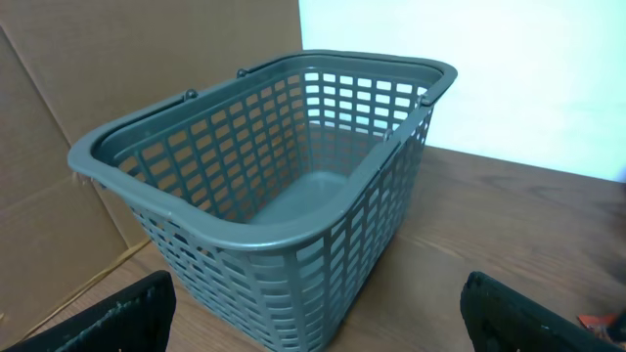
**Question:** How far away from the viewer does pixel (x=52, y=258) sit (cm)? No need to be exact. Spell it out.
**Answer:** Forty-six centimetres.

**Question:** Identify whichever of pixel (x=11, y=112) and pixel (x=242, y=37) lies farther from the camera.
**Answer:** Pixel (x=242, y=37).

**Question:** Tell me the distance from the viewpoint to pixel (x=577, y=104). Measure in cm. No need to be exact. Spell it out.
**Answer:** Sixty-one centimetres.

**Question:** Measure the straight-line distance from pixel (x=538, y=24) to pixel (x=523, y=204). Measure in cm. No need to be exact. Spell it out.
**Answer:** Thirty-four centimetres.

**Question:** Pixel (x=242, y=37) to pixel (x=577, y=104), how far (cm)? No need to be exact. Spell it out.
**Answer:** Sixty-eight centimetres.

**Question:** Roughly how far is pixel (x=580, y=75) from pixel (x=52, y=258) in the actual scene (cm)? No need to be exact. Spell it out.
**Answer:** Ninety-four centimetres.

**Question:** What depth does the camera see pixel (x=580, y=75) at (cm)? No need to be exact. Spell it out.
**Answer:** Fifty-nine centimetres.

